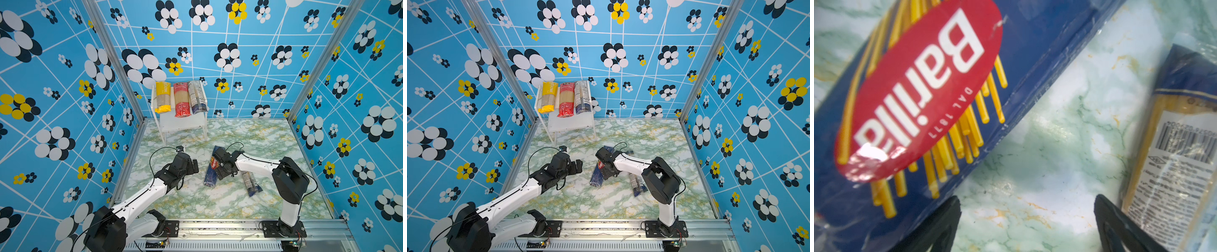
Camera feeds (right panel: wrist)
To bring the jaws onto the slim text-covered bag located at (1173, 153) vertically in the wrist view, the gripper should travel 2.5 centimeters up.
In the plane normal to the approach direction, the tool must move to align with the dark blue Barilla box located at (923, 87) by 3.8 centimeters left and 7.4 centimeters up.
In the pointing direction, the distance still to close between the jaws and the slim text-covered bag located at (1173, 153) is 1.7 centimeters.
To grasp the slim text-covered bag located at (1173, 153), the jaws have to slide right.
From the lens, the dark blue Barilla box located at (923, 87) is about 5.4 centimeters away.
